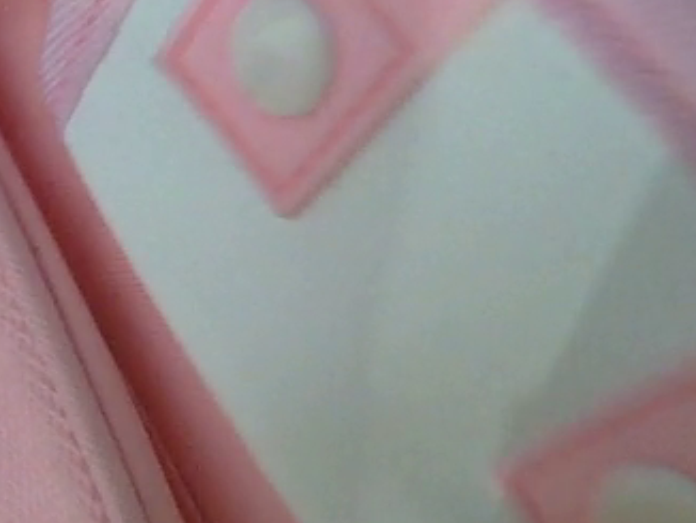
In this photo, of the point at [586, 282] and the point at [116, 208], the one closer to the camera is the point at [586, 282].
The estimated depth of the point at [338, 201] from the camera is 0.085 metres.
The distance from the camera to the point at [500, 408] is 0.081 metres.
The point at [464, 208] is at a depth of 0.079 metres.
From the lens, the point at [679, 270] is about 0.070 metres away.
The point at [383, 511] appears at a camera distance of 0.091 metres.
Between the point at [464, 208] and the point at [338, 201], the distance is 0.013 metres.
